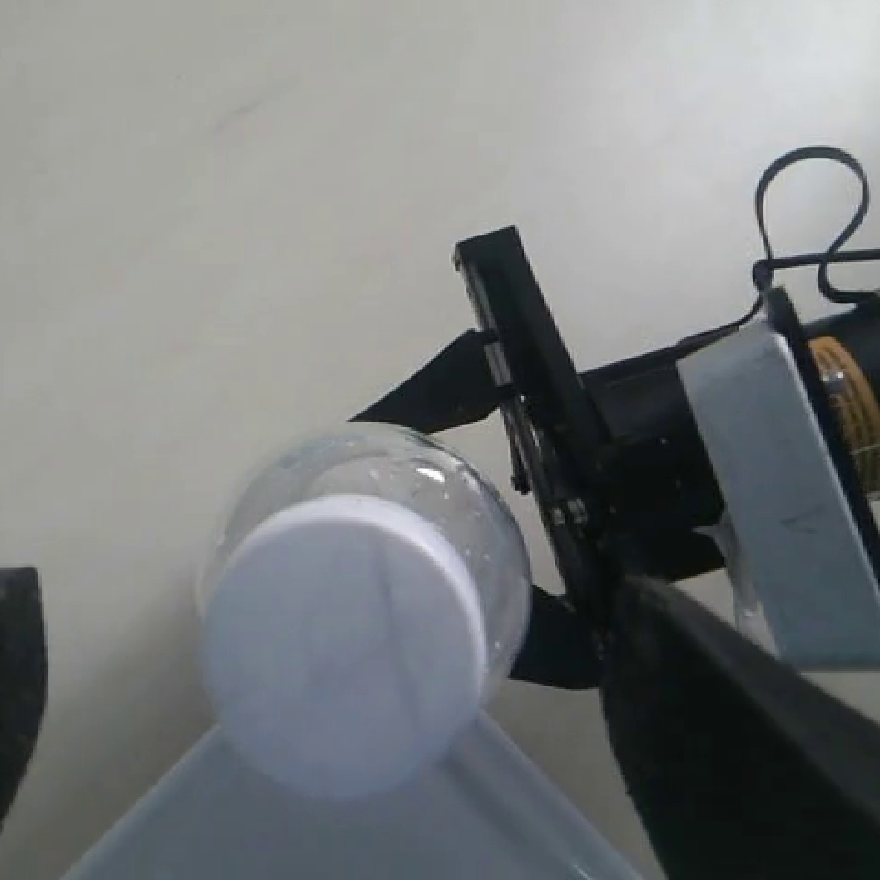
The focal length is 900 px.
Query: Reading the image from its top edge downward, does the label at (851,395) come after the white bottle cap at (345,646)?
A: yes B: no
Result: B
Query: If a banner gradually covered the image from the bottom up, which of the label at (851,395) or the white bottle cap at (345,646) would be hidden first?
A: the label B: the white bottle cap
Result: B
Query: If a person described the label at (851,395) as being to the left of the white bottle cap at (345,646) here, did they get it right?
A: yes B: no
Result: B
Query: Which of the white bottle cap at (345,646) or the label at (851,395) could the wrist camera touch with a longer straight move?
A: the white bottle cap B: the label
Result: B
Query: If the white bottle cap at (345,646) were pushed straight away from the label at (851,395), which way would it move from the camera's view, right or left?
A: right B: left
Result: B
